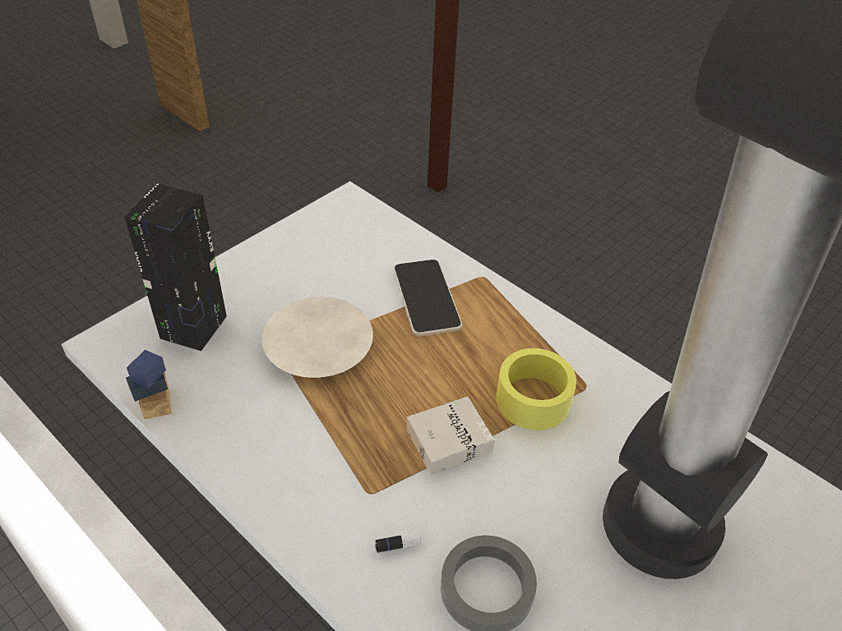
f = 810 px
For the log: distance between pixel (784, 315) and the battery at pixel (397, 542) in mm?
approx. 497 millimetres
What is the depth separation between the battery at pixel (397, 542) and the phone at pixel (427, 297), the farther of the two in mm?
approx. 280 millimetres
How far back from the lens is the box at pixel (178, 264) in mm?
approx. 997 millimetres
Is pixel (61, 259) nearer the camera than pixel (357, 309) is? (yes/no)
no
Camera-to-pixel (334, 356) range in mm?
approx. 1102 millimetres
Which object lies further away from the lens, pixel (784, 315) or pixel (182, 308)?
pixel (182, 308)
